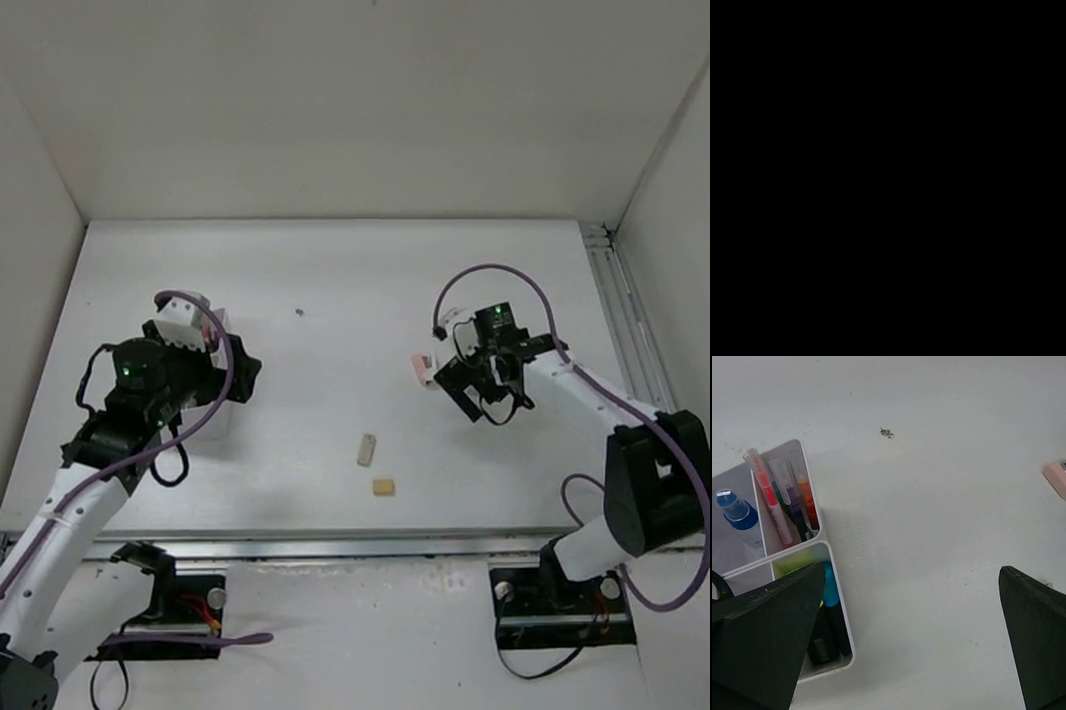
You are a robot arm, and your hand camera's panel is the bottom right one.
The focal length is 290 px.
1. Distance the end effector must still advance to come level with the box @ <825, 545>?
51 millimetres
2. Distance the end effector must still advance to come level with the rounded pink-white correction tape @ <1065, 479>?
253 millimetres
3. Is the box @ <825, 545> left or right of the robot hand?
left
